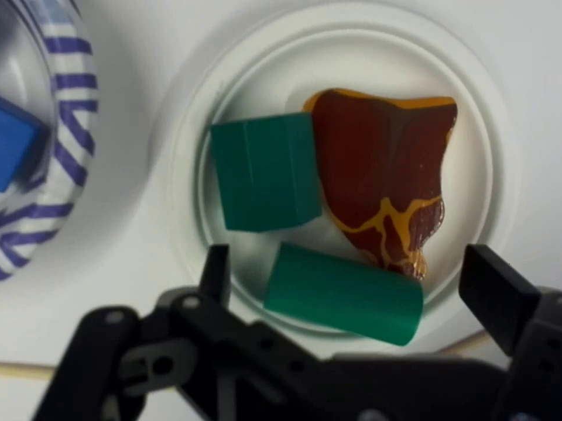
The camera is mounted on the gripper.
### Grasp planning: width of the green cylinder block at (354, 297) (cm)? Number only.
2.9

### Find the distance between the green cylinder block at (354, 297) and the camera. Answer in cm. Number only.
17.6

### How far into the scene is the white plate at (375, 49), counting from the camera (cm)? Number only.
17.8

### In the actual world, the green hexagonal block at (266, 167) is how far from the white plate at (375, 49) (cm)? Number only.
7.2

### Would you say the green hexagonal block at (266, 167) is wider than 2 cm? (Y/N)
Y.

